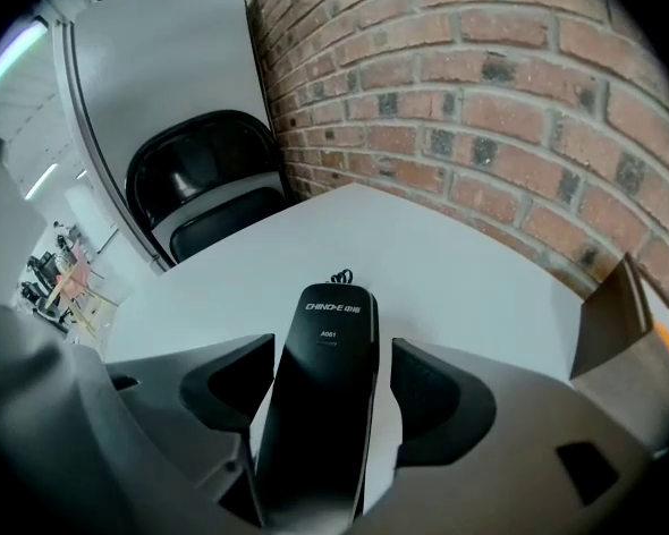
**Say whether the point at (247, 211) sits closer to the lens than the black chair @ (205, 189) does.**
Nope

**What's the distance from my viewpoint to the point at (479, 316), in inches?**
It's 5.5 in away.

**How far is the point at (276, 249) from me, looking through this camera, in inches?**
It's 9.8 in away.

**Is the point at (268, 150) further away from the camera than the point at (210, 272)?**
Yep

